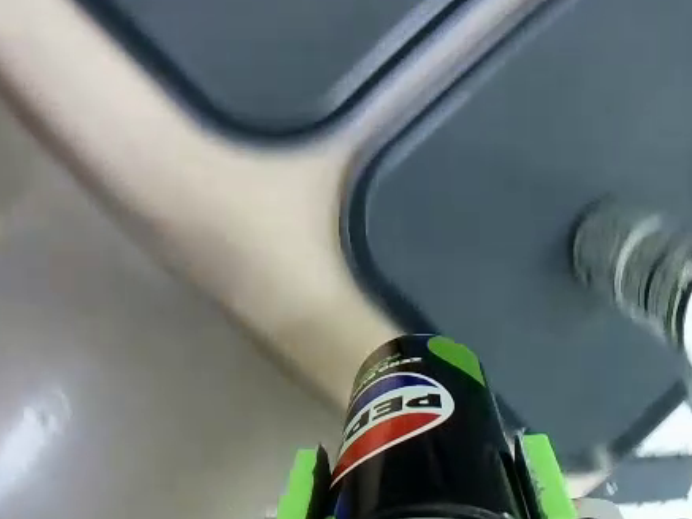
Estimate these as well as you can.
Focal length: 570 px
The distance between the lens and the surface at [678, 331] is 20.6 centimeters.
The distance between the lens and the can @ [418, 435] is 11.8 centimeters.
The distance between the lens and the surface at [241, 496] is 33.1 centimeters.
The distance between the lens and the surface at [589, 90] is 28.6 centimeters.
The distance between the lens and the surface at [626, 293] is 24.7 centimeters.
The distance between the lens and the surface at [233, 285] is 29.8 centimeters.
